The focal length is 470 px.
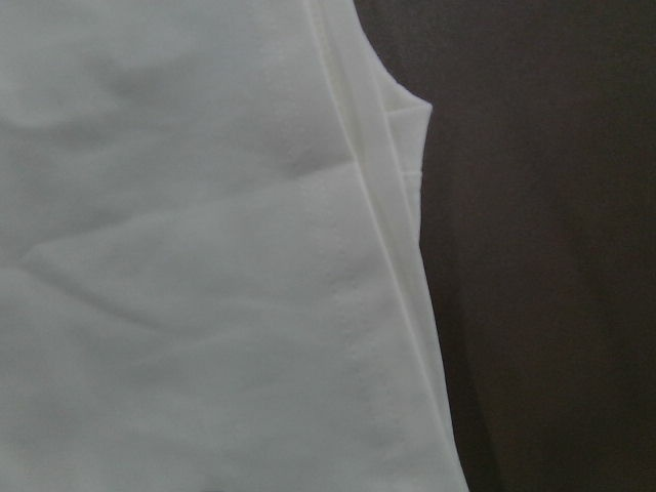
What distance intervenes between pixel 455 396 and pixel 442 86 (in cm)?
10.0

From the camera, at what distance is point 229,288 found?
14.8cm

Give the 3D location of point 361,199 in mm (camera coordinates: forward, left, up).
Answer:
(150, -10, 14)

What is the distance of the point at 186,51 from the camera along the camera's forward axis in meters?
0.154

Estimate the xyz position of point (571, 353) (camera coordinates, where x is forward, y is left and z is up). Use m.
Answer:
(0.148, -0.076, -0.034)

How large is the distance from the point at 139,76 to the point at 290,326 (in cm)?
9.4

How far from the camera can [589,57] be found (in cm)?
15.7

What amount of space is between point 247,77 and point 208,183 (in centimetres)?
3.7

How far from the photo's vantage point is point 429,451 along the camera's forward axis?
0.144m

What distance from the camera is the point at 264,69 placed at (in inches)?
6.10

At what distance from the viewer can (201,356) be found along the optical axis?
5.76 inches

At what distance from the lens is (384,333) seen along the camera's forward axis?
148 mm

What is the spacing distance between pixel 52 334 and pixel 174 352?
0.039 metres

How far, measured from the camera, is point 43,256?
0.149 metres

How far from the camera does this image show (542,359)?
5.83 inches

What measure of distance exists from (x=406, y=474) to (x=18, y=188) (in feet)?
0.495

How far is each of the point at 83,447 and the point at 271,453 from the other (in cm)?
5.7

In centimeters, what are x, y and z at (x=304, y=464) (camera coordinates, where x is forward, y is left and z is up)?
(14.3, 0.7, -6.7)
